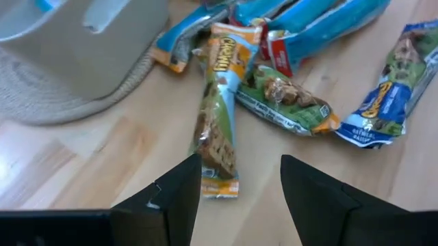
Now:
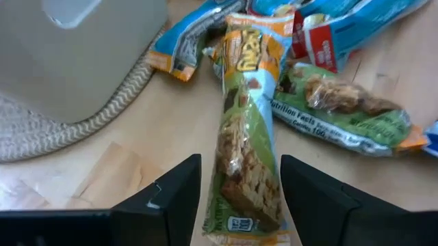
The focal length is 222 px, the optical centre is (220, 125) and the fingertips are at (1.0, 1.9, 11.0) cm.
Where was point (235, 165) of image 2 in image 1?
[206, 135]
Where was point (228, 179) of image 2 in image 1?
[200, 143]
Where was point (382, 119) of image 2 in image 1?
[308, 110]
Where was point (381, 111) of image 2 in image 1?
[309, 105]
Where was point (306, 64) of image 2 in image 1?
[267, 67]
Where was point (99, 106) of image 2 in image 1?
[112, 88]
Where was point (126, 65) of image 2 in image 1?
[134, 57]
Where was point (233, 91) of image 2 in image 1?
[209, 84]
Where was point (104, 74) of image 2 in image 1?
[117, 64]
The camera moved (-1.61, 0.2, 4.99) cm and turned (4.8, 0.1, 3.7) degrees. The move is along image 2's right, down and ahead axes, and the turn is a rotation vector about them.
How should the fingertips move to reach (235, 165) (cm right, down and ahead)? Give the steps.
Same point in image 1: (206, 135)
Lens distortion: small
Corrected for the turn = (206, 135) rotated by (-4.8, -0.1, -3.7) degrees = (207, 155)
Parallax in x = 207 − 235 = -28 px
Pixels from centre = 207 − 220 = -13 px
Depth = (focal length × move right − pixels from centre × move ahead) ÷ parallax = (222 × (-1.61) − (-13) × 4.99) ÷ (-28) = (-357.42 − (-64.87)) ÷ (-28) = -292.55 ÷ (-28) = 10.4 cm
Right of the camera = (x − centre x) × depth ÷ focal length = (235 − 220) × 10.4 ÷ 222 = 0.7 cm
Down from the camera = (y − centre y) × depth ÷ focal length = (165 − 125) × 10.4 ÷ 222 = 1.9 cm
From the fingertips = (right, down, depth) − fingertips = (0.7, 1.9, 10.4) − (1.0, 1.9, 11.0) = (-0.3, 0.0, -0.6) cm
Between the fingers? yes
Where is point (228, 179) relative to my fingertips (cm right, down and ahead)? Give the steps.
Same point in image 1: (200, 143)
Lens distortion: small
Corrected for the turn = (200, 143) rotated by (-4.8, -0.1, -3.7) degrees = (201, 163)
Parallax in x = 201 − 228 = -27 px
Pixels from centre = 201 − 220 = -19 px
Depth = (focal length × move right − pixels from centre × move ahead) ÷ parallax = (222 × (-1.61) − (-19) × 4.99) ÷ (-27) = (-357.42 − (-94.81)) ÷ (-27) = -262.61 ÷ (-27) = 9.7 cm
Right of the camera = (x − centre x) × depth ÷ focal length = (228 − 220) × 9.7 ÷ 222 = 0.3 cm
Down from the camera = (y − centre y) × depth ÷ focal length = (179 − 125) × 9.7 ÷ 222 = 2.4 cm
From the fingertips = (right, down, depth) − fingertips = (0.3, 2.4, 9.7) − (1.0, 1.9, 11.0) = (-0.7, 0.5, -1.3) cm
Between the fingers? yes
